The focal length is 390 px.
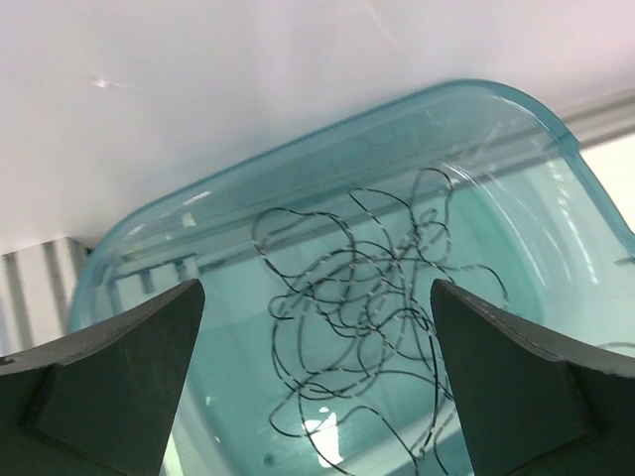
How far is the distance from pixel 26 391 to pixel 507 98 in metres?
0.317

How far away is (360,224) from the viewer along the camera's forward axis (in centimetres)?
34.3

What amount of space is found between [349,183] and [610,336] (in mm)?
265

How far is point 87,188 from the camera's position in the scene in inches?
10.10

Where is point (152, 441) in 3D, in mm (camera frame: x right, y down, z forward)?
(-46, 55, 106)

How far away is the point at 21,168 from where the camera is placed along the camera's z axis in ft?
0.702

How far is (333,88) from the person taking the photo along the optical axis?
24.7 centimetres

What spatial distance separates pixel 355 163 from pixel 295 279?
4.21 inches

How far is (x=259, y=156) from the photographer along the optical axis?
10.63 inches

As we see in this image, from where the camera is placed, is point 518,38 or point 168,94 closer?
point 168,94

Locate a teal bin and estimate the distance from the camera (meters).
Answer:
(476, 109), 0.289 meters

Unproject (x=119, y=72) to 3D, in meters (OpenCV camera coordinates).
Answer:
(-0.092, -0.078, 0.176)

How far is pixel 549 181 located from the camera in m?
0.313

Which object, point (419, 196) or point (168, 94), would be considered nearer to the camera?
point (168, 94)

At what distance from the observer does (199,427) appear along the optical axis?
29.3cm

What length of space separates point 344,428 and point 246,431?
76 millimetres

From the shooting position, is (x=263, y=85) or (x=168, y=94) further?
(x=263, y=85)

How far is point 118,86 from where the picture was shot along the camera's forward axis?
0.602ft
